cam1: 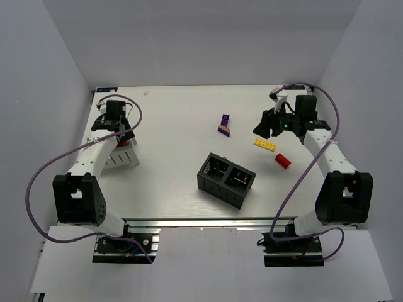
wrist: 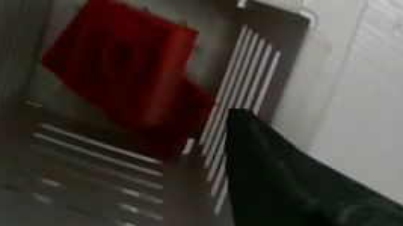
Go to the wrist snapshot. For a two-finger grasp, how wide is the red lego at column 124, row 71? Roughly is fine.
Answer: 2 inches
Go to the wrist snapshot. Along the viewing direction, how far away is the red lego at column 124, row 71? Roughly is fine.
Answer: 8 inches
